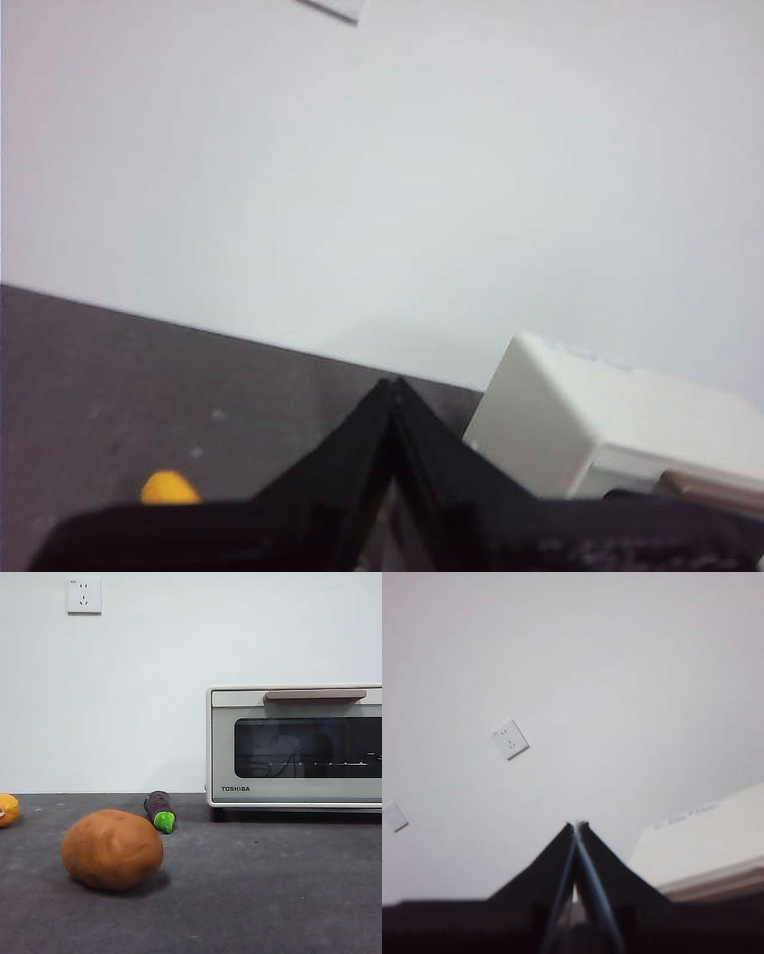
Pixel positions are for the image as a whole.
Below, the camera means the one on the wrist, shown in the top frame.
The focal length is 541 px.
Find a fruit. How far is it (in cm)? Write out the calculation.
Position in the image: (170, 487)
Edges: (144, 487), (193, 487)
Size in the image = 193 - 144 = 49 px
True size: about 4.2 cm
Distance = focal length * true size / size in the image = 541 * 4.2 / 49 = 46.4 cm
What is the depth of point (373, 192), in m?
0.747
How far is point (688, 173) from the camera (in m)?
0.823
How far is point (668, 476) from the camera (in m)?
0.484
